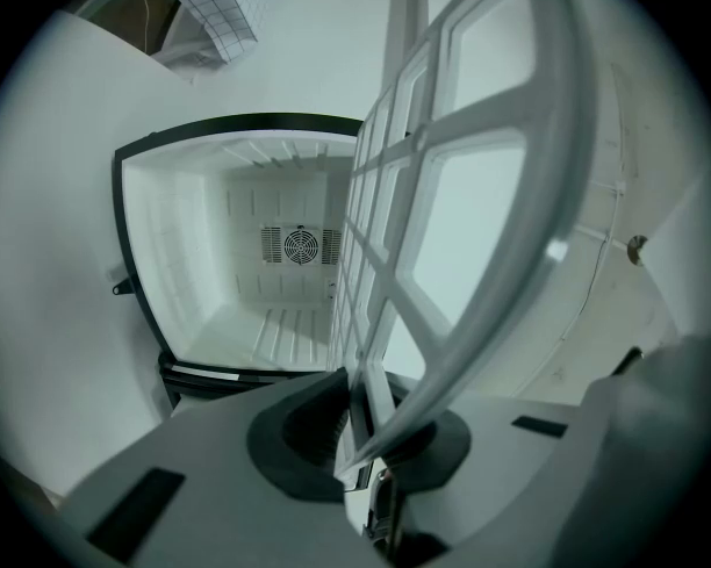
<question>Which is nearer to the camera, would you say: the point at <266, 142> or the point at <255, 221>?</question>
<answer>point at <266, 142></answer>
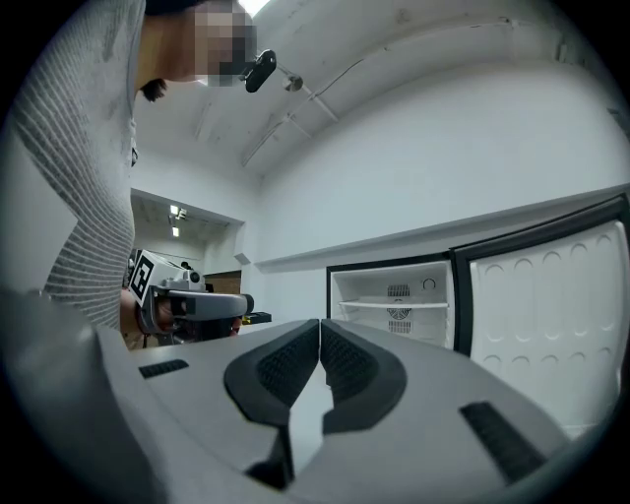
<question>Which is nearer to the camera, would you say: the point at <380, 201> or the point at <253, 184>?</question>
<answer>point at <380, 201></answer>
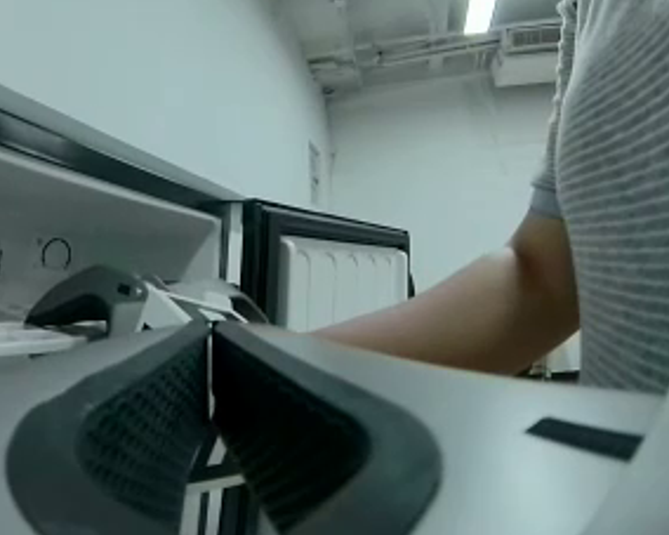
<question>Which is nearer to the camera, would you say: the point at <88, 243> or the point at <385, 62>?</question>
<answer>point at <88, 243></answer>
